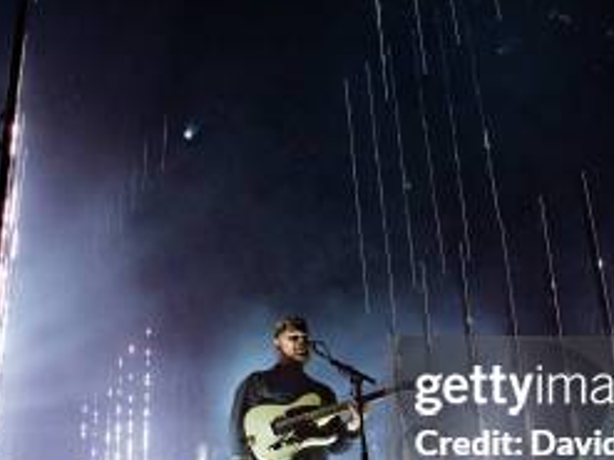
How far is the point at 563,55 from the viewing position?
10831 mm

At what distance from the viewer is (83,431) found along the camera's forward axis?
102 feet

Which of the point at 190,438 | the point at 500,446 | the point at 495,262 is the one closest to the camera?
the point at 500,446

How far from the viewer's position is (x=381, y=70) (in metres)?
11.0

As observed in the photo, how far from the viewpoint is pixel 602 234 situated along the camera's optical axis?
1109 centimetres

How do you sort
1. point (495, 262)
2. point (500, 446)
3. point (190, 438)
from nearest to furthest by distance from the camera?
point (500, 446) < point (495, 262) < point (190, 438)

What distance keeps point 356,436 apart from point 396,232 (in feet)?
22.5

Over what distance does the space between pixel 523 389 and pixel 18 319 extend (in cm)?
878

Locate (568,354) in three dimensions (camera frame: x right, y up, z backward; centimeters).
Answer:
(293, -141, -1015)

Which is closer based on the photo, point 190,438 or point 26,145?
point 26,145

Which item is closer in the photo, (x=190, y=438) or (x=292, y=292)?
(x=292, y=292)

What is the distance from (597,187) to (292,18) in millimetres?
4226

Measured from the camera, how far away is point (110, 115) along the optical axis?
1127 centimetres

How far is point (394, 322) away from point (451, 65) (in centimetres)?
329

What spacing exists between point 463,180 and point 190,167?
3.62m

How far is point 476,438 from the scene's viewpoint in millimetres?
9549

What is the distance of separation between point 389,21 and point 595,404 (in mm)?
4921

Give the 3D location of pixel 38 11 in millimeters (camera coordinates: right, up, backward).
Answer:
(-3071, 2496, -9907)

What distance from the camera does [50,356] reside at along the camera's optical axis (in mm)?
15951

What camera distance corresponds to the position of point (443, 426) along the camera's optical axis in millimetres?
9615

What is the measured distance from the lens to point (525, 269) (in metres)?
11.4

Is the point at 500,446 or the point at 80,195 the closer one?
the point at 500,446

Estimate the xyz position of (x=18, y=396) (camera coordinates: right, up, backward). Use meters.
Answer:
(-6.74, -3.89, -20.10)
